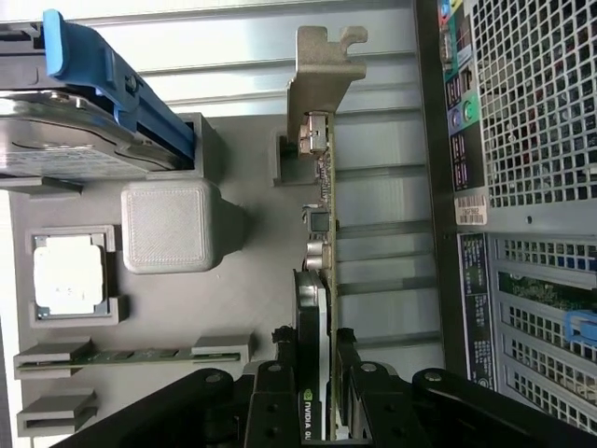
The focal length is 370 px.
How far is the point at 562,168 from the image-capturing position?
146mm

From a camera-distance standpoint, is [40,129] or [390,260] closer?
[40,129]

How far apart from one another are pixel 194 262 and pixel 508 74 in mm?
171

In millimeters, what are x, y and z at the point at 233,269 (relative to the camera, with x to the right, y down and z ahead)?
(-44, 28, 252)

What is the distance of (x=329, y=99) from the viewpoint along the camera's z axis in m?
0.138

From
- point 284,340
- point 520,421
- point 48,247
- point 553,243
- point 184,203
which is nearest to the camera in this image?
point 520,421

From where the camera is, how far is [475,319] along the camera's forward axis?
243mm

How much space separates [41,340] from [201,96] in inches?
7.87

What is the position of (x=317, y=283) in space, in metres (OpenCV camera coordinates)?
(0.008, 0.022, 0.147)

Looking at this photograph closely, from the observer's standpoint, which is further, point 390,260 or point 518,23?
point 390,260

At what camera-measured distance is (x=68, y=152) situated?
0.152 m

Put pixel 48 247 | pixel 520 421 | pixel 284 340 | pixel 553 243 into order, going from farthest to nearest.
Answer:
pixel 48 247, pixel 553 243, pixel 284 340, pixel 520 421

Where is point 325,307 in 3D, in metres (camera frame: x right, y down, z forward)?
(0.011, 0.030, 0.141)

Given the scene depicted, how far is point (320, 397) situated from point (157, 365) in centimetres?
15.5

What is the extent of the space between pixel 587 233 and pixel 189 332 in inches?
8.92

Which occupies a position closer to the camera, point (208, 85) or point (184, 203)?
point (184, 203)

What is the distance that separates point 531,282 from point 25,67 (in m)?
0.240

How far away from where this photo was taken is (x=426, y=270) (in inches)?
10.20

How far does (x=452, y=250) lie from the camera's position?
243mm

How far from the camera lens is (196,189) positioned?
111 millimetres

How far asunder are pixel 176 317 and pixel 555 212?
0.739ft

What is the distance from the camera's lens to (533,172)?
0.537 ft

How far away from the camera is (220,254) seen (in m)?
0.120
